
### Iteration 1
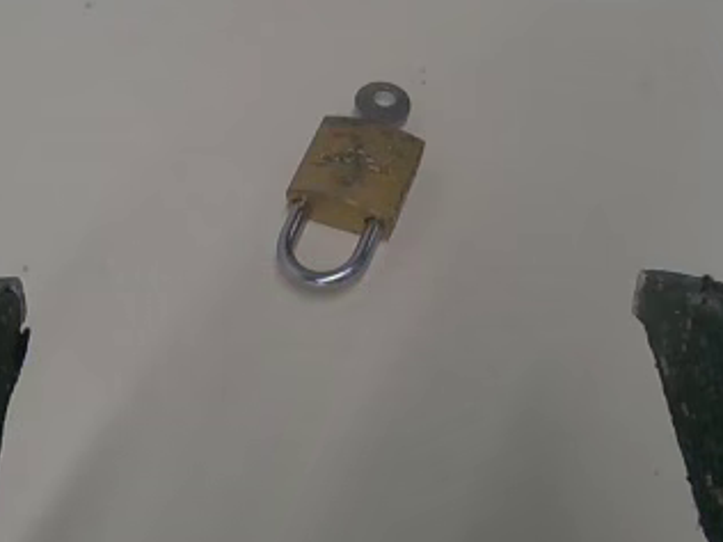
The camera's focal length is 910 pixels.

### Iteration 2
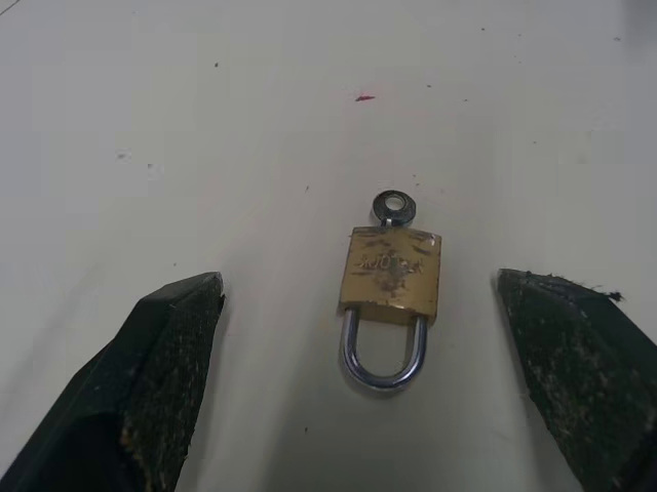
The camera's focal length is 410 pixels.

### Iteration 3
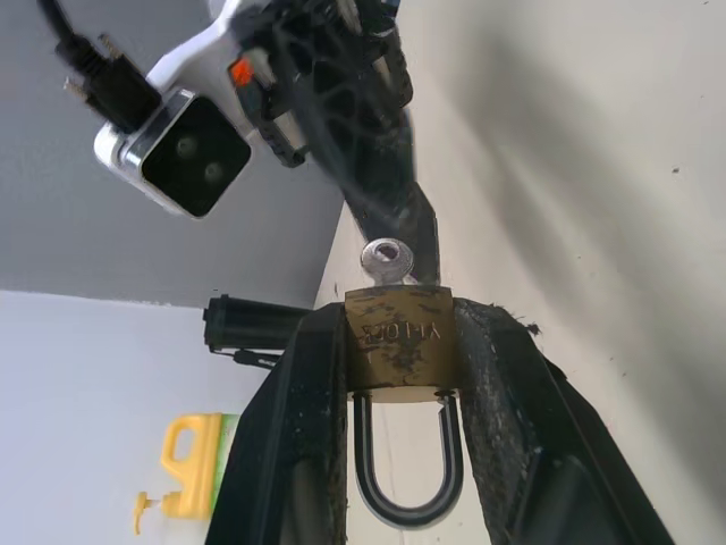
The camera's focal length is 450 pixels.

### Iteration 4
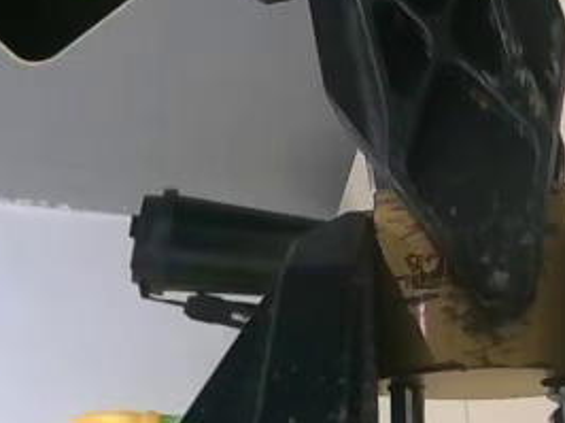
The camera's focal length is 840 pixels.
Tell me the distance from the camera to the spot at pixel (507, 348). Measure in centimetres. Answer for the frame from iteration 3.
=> 7.2
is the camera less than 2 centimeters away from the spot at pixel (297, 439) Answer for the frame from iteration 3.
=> No
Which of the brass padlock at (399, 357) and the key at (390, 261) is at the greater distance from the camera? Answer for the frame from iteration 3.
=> key
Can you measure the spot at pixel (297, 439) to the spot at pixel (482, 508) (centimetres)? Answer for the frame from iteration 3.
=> 3.7
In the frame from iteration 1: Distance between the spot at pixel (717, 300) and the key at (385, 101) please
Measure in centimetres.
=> 12.2
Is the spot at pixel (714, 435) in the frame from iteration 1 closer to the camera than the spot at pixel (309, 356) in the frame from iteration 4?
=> No
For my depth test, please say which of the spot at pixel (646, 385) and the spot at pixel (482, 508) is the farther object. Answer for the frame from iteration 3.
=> spot at pixel (646, 385)
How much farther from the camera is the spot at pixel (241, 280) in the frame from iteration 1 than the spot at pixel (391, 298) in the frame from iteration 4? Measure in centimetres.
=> 9.7
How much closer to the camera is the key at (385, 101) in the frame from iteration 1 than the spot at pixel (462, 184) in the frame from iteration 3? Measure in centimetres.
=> 7.6
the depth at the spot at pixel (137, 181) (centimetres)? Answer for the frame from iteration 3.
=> 17.2
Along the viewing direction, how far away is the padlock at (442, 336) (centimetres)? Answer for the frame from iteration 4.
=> 8.4
